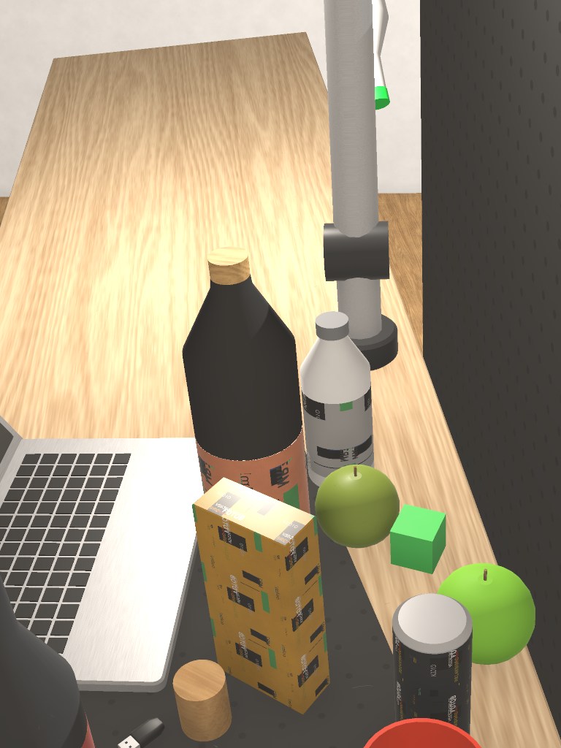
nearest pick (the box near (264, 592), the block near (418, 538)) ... the box
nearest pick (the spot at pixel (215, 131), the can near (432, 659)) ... the can near (432, 659)
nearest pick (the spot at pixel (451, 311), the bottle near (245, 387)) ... the bottle near (245, 387)
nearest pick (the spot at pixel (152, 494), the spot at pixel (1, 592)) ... the spot at pixel (1, 592)
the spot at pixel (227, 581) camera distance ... 79.1 cm
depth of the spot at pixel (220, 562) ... 78.3 cm
